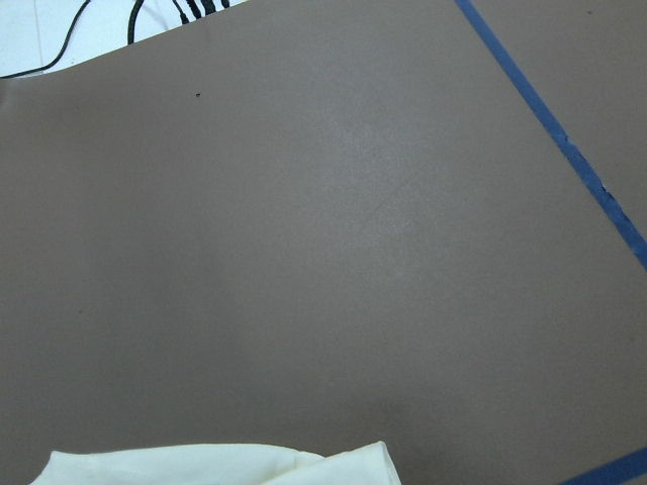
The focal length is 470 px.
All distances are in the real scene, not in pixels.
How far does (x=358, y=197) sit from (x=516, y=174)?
0.101m

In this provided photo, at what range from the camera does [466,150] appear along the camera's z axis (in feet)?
1.009

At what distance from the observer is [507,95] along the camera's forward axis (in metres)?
0.321

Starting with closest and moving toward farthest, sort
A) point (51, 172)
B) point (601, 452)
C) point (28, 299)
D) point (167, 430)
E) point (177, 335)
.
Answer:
point (601, 452) → point (167, 430) → point (177, 335) → point (28, 299) → point (51, 172)

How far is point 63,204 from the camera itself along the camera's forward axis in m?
0.328

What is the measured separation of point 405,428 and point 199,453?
0.110 metres

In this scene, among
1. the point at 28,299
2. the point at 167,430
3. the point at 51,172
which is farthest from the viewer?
the point at 51,172

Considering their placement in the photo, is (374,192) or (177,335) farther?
(374,192)

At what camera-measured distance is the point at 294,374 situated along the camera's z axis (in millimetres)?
262

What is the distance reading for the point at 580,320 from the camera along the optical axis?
0.255 meters

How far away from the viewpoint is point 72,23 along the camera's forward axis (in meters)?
0.565

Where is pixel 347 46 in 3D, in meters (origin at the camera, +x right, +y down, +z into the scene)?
(0.017, -0.148, 0.356)

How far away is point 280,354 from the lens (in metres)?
0.268

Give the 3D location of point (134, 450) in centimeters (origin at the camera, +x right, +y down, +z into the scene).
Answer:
(-10.3, 11.4, 25.4)

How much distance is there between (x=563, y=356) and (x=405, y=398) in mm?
87

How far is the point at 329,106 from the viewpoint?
0.335 meters

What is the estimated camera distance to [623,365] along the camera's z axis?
24.3 centimetres

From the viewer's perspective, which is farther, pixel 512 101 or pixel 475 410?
pixel 512 101

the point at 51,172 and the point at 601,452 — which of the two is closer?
the point at 601,452

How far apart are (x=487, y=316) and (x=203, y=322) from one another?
165 mm

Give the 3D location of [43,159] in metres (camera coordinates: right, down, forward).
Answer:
(-0.209, -0.061, 0.347)

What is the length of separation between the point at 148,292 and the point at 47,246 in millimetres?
86

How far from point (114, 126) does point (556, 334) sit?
0.330 meters
